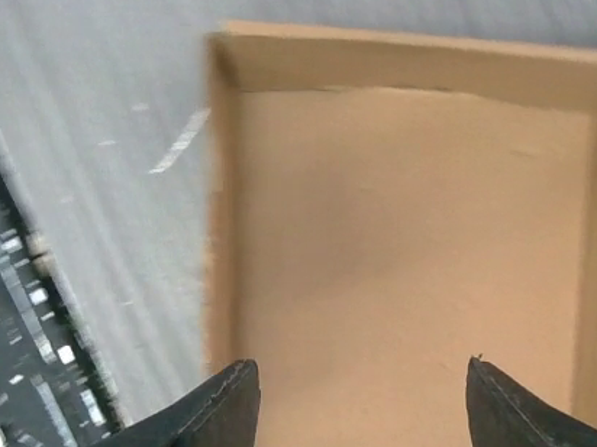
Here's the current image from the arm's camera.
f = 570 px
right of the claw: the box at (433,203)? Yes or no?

yes

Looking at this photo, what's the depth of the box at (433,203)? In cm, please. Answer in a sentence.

The camera sees the box at (433,203) at a depth of 28.3 cm.

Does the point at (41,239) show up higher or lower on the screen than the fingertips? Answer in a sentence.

The point at (41,239) is higher in the frame.

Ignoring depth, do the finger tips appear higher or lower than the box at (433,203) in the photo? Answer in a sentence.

The finger tips are lower in the photo.

